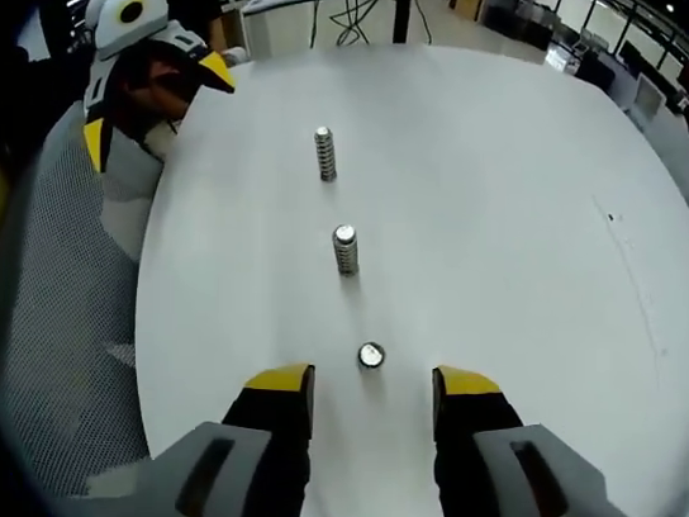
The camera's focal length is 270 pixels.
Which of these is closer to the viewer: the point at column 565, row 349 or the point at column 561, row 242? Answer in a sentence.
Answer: The point at column 565, row 349 is closest.
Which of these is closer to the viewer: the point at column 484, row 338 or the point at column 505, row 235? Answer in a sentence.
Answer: The point at column 484, row 338 is closest.
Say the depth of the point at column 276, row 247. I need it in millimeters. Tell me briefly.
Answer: 227 millimetres or so.
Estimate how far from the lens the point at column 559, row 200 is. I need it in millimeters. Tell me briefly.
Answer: Approximately 240 millimetres.
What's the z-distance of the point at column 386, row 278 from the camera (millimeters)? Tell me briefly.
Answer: Approximately 211 millimetres.
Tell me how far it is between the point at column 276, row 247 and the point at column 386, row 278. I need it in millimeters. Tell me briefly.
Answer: Approximately 97 millimetres.
